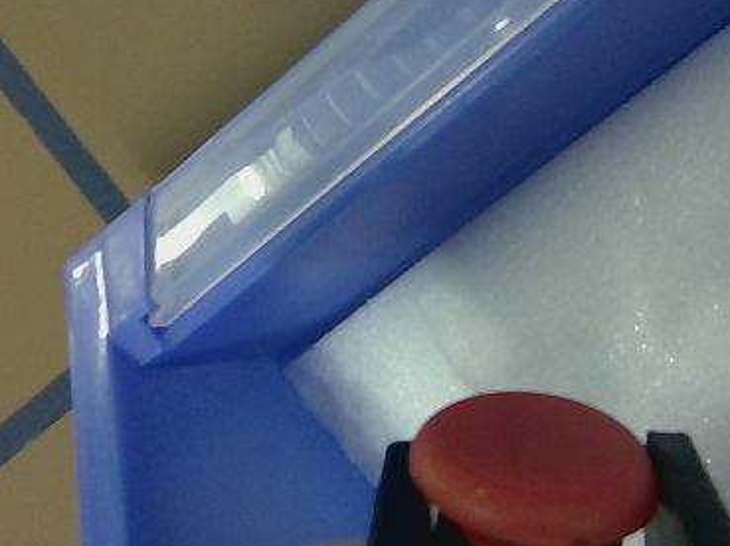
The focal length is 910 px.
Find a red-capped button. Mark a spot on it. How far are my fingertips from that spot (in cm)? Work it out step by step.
Where the fingertips would meet: at (535, 493), depth ≈ 16.0 cm
Red-capped button: at (541, 477), depth ≈ 14.0 cm
Ahead = object depth − fingertip depth = 14.0 − 16.0 = -2.0 cm
Right of the fingertips ≈ -0.1 cm
Down from the fingertips ≈ -1.0 cm
Distance = √(ahead² + right² + down²) = √((-2.0)² + (-0.1)² + (-1.0)²) = 2.2 cm
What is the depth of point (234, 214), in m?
0.199
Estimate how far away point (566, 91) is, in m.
0.201
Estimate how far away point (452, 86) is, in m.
0.183
